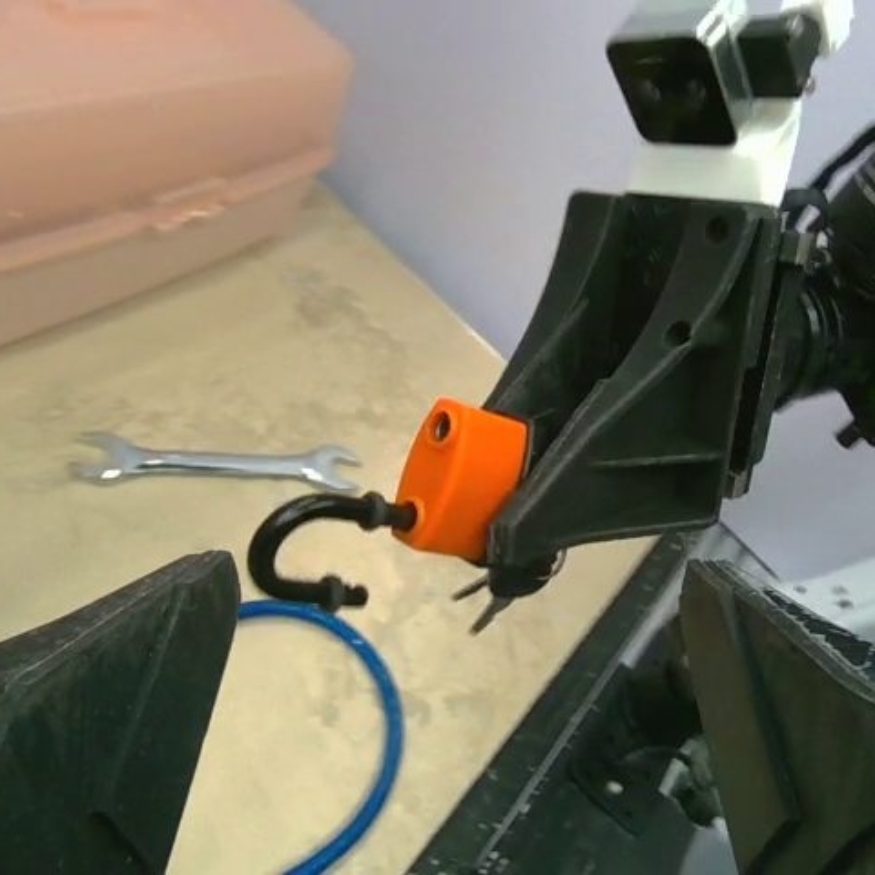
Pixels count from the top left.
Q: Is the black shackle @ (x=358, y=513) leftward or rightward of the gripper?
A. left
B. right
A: A
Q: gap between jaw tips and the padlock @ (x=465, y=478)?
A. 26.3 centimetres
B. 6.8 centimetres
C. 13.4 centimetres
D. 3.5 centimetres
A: B
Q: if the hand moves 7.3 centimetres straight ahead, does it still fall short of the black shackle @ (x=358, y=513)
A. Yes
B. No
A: B
